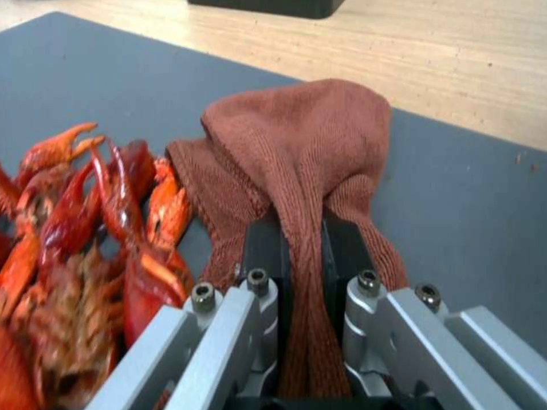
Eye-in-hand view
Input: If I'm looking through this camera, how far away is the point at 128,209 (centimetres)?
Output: approx. 15 centimetres
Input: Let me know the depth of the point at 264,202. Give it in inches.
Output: approx. 5 inches
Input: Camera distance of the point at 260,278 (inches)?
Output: approx. 3 inches
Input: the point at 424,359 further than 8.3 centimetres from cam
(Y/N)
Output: N
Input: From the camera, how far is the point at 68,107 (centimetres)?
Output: approx. 28 centimetres
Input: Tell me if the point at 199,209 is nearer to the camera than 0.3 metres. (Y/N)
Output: Y
